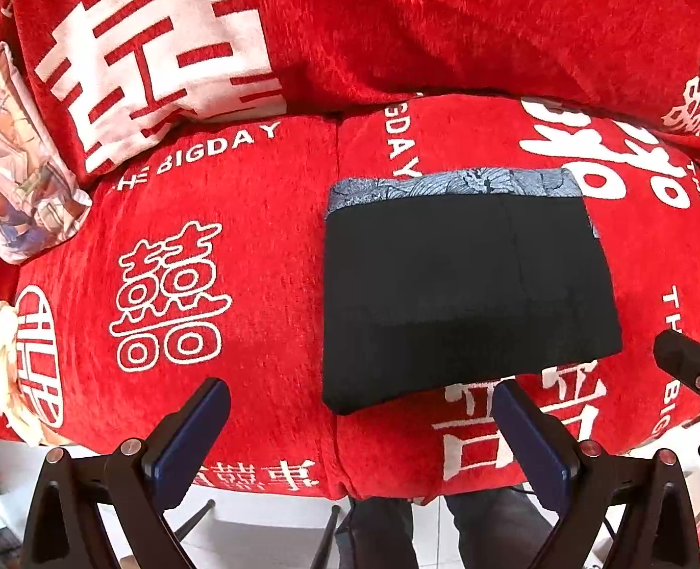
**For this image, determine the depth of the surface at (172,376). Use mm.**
I'd estimate 312mm.

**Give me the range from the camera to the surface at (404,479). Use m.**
Around 0.292m.

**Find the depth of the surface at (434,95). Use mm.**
I'd say 373mm.

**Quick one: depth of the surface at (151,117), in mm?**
Roughly 323mm.

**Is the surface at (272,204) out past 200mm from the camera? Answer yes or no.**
yes

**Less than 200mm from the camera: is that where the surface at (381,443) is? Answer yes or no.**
no

